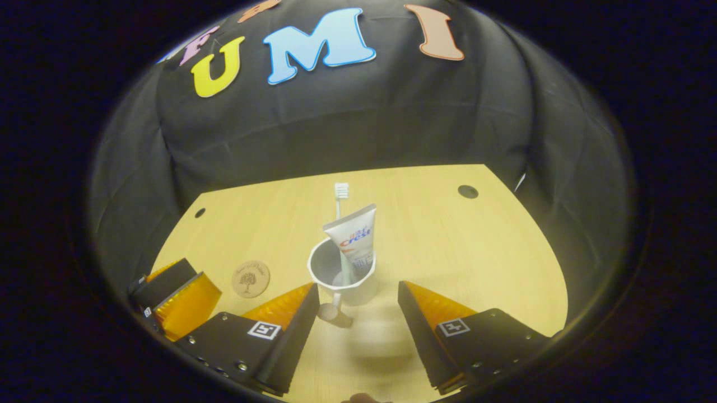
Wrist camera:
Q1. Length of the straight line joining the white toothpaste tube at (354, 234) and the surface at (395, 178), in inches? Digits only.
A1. 14.2

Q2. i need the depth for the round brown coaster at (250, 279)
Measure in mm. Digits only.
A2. 265

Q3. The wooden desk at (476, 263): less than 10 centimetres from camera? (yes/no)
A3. no

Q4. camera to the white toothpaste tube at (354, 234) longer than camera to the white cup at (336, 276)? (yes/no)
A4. no

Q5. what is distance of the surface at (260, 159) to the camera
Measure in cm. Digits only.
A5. 59.9

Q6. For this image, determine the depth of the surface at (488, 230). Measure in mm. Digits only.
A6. 289

